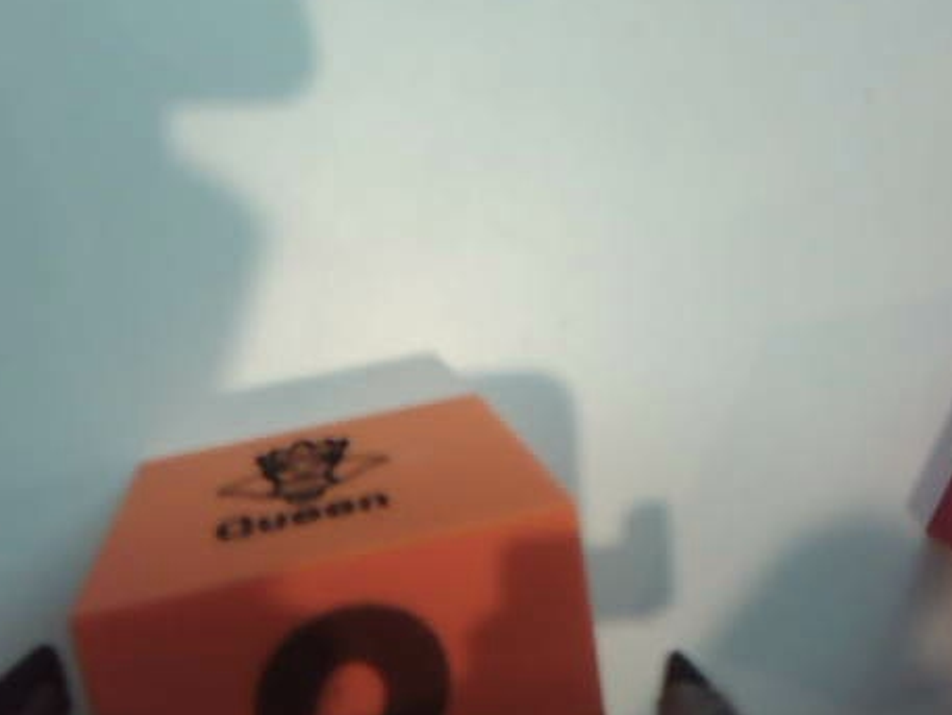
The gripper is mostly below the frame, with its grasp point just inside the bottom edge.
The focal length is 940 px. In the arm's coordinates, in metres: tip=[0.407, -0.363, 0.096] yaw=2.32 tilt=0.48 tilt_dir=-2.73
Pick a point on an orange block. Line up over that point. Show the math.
Orange block: at (338, 611)
Where the gripper would land: (358, 685)
Gap right in the picture ≈ -0.002 m
Gap up in the picture ≈ 0.009 m
Picture right, in the arm's axes = (cos(yaw), sin(yaw)) = (cos(2.32), sin(2.32)) = (-0.681, 0.732)
Picture up, in the arm's axes = (-sin(yaw), cos(yaw)) = (-0.732, -0.681)
Move = gap right * picture right + gap up * picture up = -0.002 * (-0.681, 0.732) + 0.009 * (-0.732, -0.681) = (-0.005, -0.008) m
Target = tip + move = (0.407, -0.363) + (-0.005, -0.008) = (0.402, -0.371) m
Length of the move = sqrt((-0.005)^2 + (-0.008)^2) = 0.009 m
Lined up before moving (within 0.02 m)? 0.009 < 0.02, so yes
